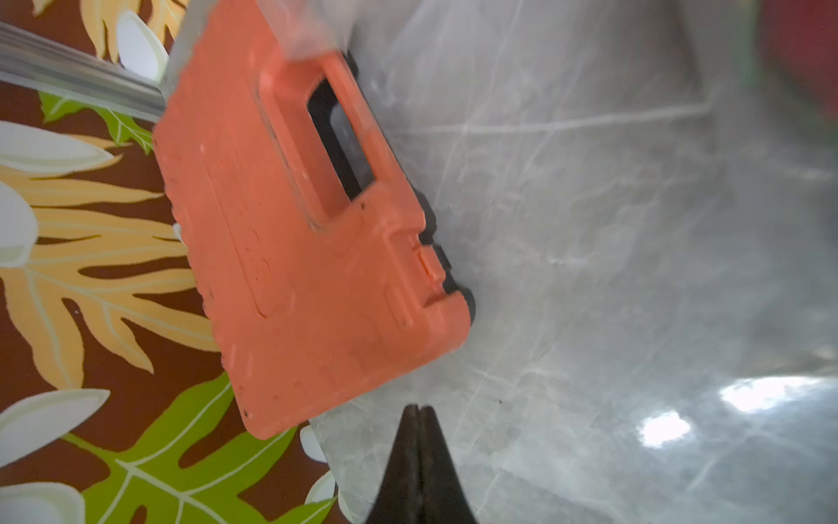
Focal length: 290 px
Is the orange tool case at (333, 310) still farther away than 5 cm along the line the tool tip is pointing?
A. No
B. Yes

B

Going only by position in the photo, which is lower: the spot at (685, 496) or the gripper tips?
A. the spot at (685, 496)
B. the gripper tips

A

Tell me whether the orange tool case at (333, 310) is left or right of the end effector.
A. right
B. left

B

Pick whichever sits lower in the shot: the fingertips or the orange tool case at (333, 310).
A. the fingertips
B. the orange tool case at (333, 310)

A

